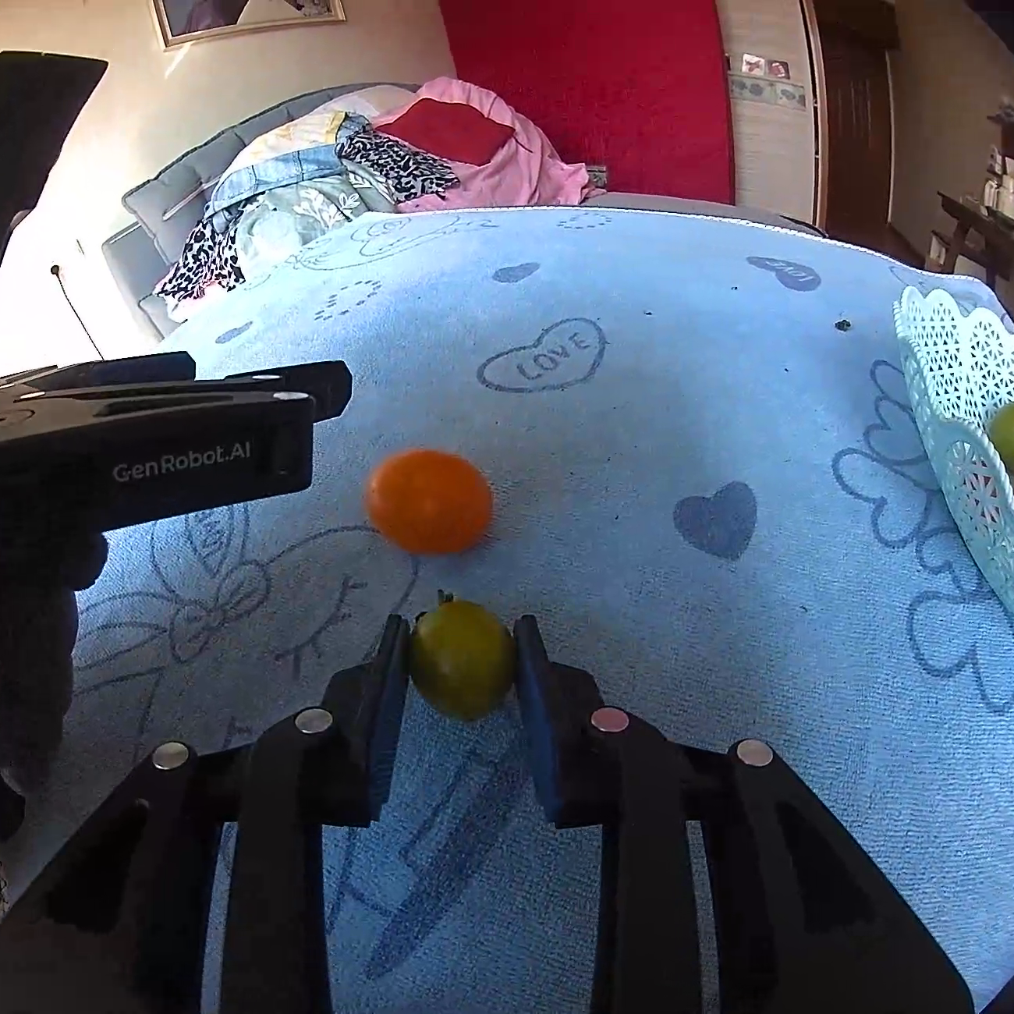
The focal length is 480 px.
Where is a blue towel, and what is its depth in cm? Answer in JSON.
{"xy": [725, 530], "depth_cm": 14.7}
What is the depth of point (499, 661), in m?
0.112
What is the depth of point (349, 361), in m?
0.269
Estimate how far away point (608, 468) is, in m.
0.177
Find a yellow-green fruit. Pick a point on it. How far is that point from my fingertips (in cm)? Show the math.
Where the fingertips would meet: at (460, 644), depth ≈ 12.9 cm
Yellow-green fruit: at (460, 646), depth ≈ 11.2 cm
Ahead = object depth - fingertip depth = 11.2 - 12.9 = -1.7 cm
Right of the fingertips ≈ 0.0 cm
Down from the fingertips ≈ -0.4 cm
Total distance = sqrt(ahead^2 + right^2 + down^2) = sqrt((-1.7)^2 + 0.0^2 + (-0.4)^2) = 1.7 cm
